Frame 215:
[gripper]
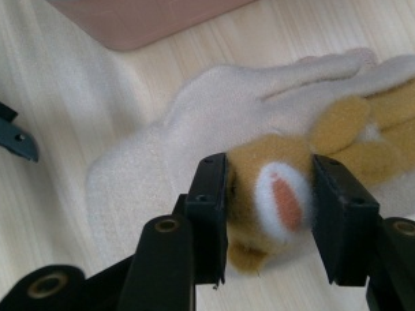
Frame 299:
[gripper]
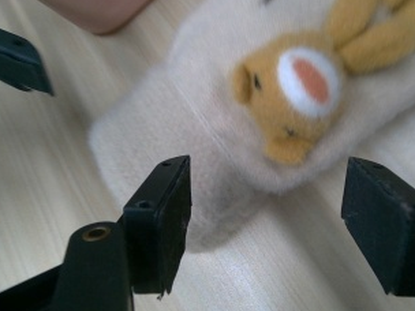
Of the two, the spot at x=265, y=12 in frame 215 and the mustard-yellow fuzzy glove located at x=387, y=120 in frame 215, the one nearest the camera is the mustard-yellow fuzzy glove located at x=387, y=120 in frame 215.
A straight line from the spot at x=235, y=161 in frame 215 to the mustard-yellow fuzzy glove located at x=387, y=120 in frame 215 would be 2.1 in long.
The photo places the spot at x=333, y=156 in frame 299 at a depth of 4.6 in.
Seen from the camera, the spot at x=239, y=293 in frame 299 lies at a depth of 5.5 in.
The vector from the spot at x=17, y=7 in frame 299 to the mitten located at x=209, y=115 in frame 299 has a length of 8.4 in.
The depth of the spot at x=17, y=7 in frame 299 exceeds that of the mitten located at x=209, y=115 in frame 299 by 4.7 in.
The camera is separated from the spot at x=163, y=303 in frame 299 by 6.0 in.
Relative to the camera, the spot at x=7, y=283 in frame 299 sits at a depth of 7.6 in.
